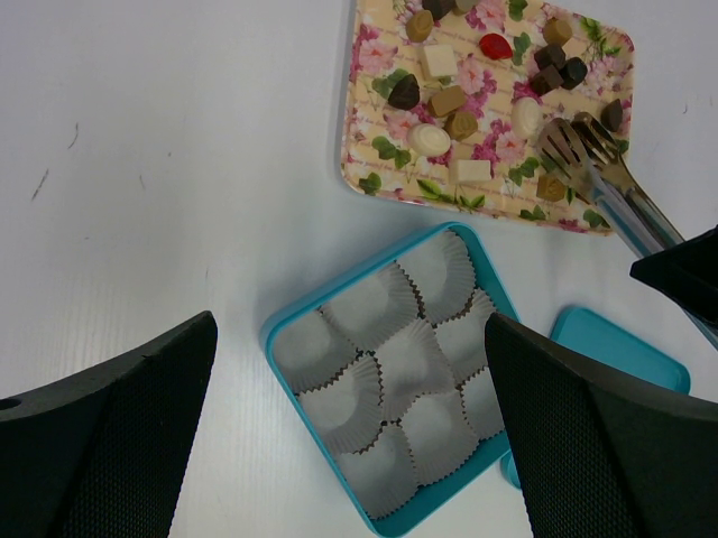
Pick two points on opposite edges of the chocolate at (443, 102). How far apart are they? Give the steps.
True size ≈ 3.4 cm
Edges: (429, 109), (464, 92)
Size in the image = √((464 − 429)² + (109 − 92)²) = 39 px
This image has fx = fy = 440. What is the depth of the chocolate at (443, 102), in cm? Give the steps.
Distance from the camera = focal length × true size / size in the image = 440 × 3.4 / 39 = 38.4 cm
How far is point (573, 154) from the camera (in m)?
0.389
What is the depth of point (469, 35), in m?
0.401
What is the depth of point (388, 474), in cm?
35.6
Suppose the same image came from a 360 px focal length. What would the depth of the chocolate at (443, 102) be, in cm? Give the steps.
Distance from the camera = focal length × true size / size in the image = 360 × 3.4 / 39 = 31.4 cm
